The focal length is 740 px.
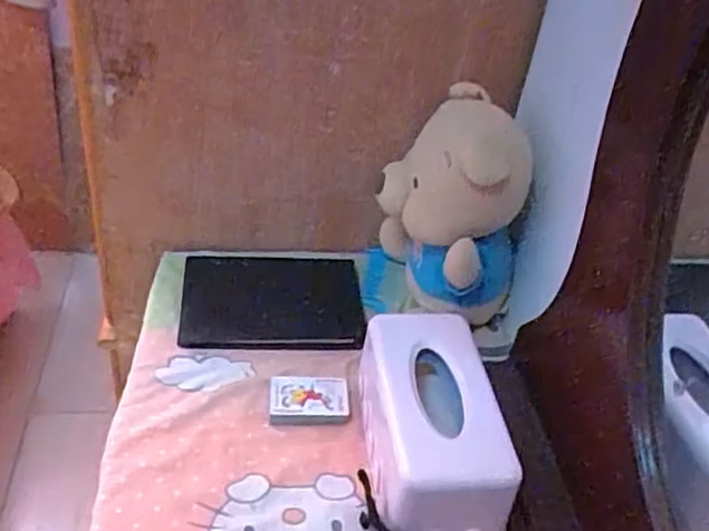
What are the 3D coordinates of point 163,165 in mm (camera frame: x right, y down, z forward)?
(-261, -137, 1006)

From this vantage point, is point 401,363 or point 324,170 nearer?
point 401,363

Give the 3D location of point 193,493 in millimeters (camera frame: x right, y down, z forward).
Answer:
(-162, 231, 745)

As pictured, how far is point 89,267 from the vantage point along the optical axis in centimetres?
209.7

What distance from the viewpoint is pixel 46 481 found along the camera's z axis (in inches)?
67.43

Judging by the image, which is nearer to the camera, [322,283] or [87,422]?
[322,283]

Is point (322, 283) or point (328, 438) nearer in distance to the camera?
point (328, 438)

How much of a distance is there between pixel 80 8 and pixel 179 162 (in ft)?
0.76

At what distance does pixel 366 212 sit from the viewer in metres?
1.09

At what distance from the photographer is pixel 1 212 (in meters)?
1.74

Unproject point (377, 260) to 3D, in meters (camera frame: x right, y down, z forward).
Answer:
(0.033, -0.007, 1.031)

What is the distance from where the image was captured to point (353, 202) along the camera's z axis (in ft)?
3.52

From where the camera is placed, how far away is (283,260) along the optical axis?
103.6 cm

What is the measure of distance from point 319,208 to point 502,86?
306 mm

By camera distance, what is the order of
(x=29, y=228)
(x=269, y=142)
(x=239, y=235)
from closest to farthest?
(x=269, y=142) → (x=239, y=235) → (x=29, y=228)

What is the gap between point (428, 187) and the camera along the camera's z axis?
2.657 ft

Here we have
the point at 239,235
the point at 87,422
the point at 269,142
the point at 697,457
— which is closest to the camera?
the point at 697,457

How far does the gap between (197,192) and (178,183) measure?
0.094ft

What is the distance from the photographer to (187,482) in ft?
2.47

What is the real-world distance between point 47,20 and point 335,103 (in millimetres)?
1030

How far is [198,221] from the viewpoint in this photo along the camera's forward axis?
1.07 meters

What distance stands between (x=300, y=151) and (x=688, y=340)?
532 mm

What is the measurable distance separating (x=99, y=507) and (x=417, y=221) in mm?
452
